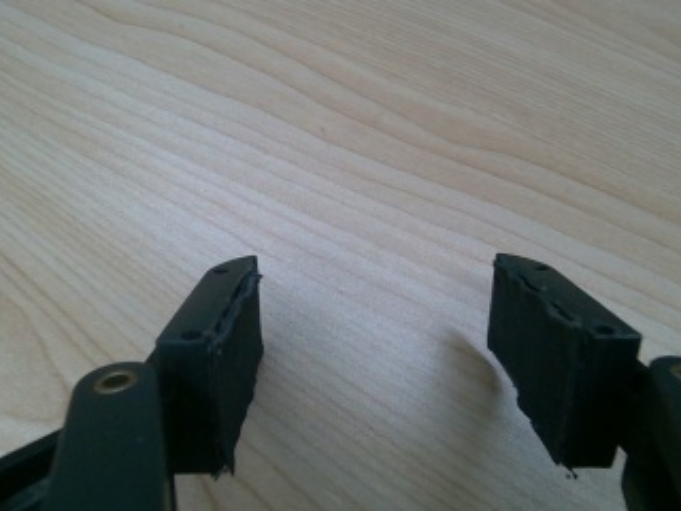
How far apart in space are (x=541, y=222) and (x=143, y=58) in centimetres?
14.3

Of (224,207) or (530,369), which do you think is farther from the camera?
(224,207)

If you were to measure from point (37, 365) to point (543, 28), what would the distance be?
208mm

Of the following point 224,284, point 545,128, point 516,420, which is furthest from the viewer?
point 545,128

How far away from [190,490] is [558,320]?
75 millimetres

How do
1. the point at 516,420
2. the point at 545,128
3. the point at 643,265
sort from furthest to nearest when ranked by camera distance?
the point at 545,128, the point at 643,265, the point at 516,420

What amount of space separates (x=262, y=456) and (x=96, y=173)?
0.301ft

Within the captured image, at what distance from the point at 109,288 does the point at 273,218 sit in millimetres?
45

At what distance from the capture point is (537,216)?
0.135 metres

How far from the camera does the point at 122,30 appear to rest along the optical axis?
168 mm

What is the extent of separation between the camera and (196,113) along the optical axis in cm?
14.7

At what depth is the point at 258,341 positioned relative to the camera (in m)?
0.099

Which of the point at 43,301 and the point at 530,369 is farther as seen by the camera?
the point at 43,301

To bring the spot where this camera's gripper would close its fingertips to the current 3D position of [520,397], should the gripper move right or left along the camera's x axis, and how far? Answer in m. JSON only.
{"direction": "right", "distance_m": 0.025}

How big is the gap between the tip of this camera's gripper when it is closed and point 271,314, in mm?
26

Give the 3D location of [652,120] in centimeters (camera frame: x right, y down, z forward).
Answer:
(10.9, -4.7, 16.1)

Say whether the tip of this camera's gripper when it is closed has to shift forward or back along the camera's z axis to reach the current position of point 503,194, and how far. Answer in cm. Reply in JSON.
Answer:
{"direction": "forward", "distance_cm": 2.6}

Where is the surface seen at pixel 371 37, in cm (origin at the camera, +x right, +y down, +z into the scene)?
(1.2, -8.3, 17.6)

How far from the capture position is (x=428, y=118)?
6.05 inches

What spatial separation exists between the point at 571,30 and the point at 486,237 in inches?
4.61

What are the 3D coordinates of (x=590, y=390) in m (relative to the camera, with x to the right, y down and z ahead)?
(0.036, 0.020, 0.067)

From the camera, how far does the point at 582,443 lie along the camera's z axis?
70 mm

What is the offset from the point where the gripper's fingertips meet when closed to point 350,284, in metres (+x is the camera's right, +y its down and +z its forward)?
(-0.006, 0.001, 0.006)

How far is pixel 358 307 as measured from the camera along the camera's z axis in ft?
0.378

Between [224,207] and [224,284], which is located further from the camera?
[224,207]

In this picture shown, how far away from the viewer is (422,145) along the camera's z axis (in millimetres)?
147

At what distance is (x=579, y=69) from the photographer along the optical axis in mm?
174
